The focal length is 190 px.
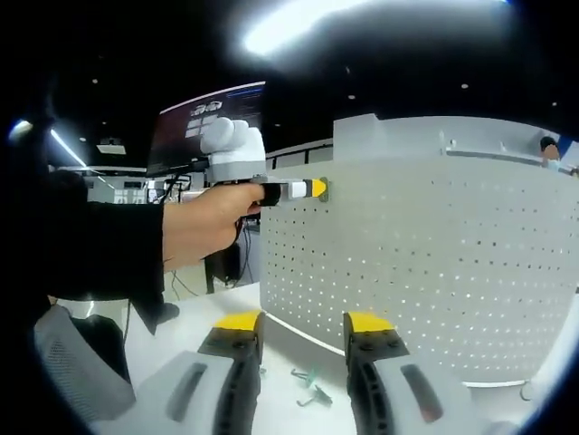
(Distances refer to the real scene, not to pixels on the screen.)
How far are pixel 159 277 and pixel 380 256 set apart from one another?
28.9 cm

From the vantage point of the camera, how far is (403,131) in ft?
7.579

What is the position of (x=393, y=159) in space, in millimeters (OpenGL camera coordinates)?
(141, 97, -255)

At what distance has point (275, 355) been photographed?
307 mm

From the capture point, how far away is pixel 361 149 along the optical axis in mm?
2704

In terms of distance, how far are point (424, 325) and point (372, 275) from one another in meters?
0.125

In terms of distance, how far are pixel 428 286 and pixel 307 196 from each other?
8.76 inches

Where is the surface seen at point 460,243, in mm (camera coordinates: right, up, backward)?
(218, -28, -192)

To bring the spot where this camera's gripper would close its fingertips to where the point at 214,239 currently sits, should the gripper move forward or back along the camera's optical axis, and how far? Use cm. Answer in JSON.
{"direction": "forward", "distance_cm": 5.7}

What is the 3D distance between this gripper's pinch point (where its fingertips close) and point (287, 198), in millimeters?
143

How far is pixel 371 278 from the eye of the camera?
0.930 feet

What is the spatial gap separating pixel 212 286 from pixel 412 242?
0.851 metres

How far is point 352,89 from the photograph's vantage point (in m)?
2.078

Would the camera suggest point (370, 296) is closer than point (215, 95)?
Yes

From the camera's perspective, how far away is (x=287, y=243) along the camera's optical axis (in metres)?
0.404

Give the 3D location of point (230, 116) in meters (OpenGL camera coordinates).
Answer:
(-0.262, 0.394, -0.597)

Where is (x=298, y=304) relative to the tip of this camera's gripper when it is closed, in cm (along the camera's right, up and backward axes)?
(-1.7, -12.3, -26.1)

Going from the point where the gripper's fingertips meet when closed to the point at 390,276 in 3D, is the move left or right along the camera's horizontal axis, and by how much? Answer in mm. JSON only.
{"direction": "right", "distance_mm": 126}

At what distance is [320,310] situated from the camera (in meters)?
0.349

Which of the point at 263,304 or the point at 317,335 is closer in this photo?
the point at 317,335

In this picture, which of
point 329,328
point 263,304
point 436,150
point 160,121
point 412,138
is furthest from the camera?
point 412,138

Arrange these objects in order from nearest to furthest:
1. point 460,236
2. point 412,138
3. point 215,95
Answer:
point 460,236 → point 215,95 → point 412,138

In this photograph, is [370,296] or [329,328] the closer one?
[370,296]

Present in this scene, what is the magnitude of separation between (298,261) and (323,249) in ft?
0.228

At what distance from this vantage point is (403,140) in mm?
2317

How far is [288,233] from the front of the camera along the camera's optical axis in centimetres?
40.2

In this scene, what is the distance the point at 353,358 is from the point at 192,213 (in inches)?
6.98
